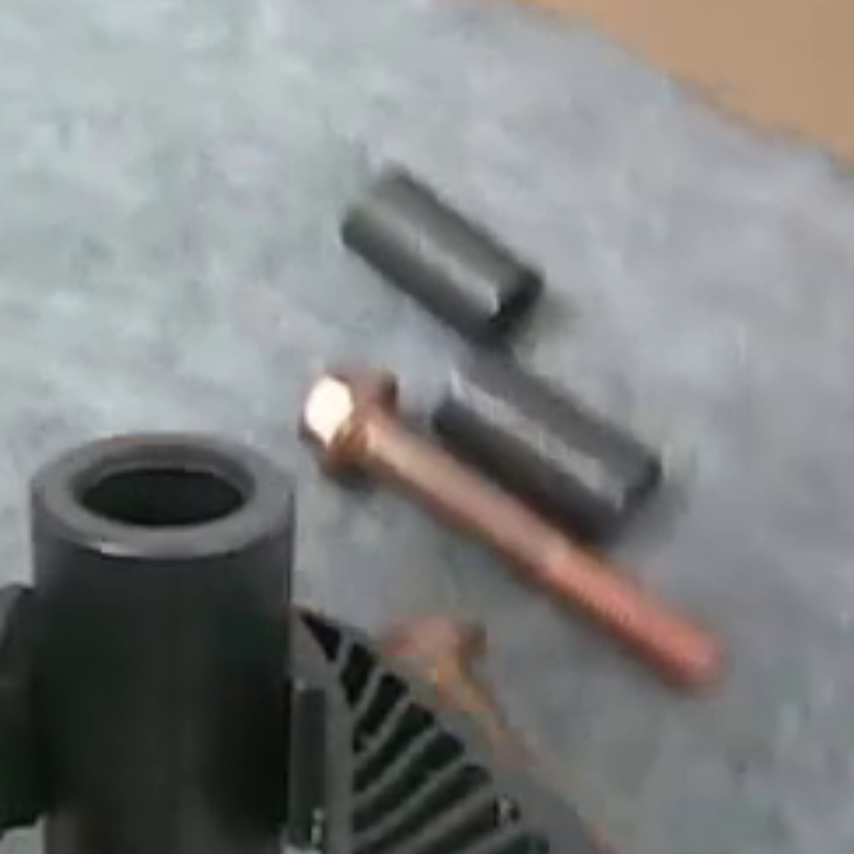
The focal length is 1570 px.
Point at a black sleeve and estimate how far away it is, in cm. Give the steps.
Pixel: (162, 691)
Edge pixels: (29, 701), (292, 701)
Apparent span = 292 - 29 = 263 px
Actual span: about 2.0 cm
Depth = focal length * actual span / apparent span = 1570 * 2.0 / 263 = 11.9 cm
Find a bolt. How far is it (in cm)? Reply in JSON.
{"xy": [505, 530], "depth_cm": 25.2}
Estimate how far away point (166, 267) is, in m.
0.297
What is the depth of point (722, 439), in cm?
26.9
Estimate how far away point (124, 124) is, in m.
0.319
